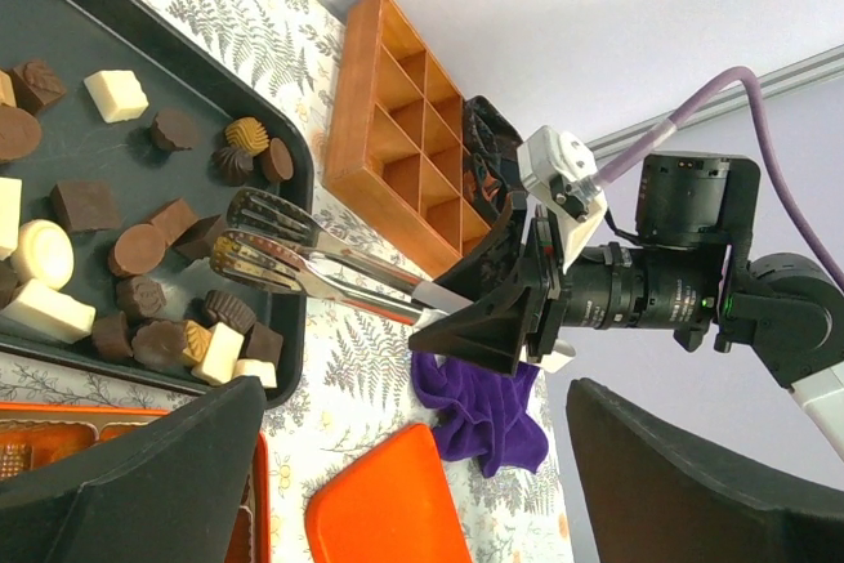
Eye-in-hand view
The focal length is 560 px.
Question: On which side should I place a label so it sits over the black tray seen at 92,35, left or right?
Answer: left

Question: Would shoving the black tray seen at 92,35 leftward bring it closer to the middle of the picture?
Answer: no

